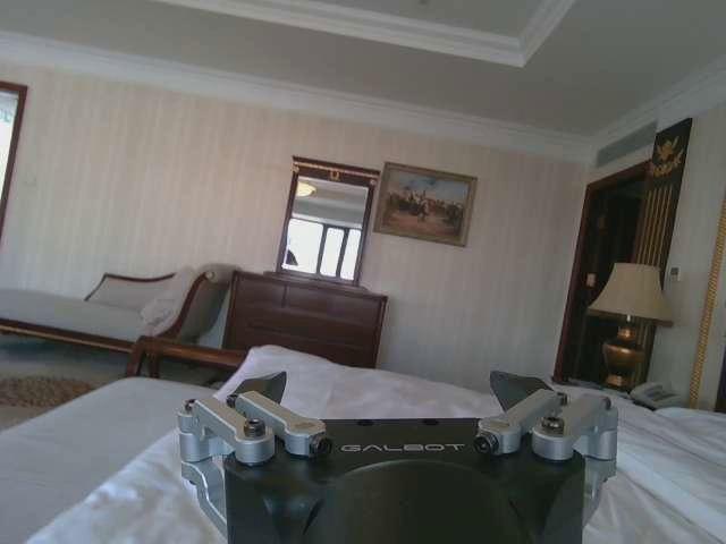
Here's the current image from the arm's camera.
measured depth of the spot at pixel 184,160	377 centimetres
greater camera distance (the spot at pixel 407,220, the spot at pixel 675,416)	the spot at pixel 407,220
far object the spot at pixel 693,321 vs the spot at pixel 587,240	the spot at pixel 587,240
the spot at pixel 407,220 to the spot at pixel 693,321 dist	213 centimetres
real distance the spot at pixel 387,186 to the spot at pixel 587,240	172 centimetres
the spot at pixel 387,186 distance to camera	381 centimetres
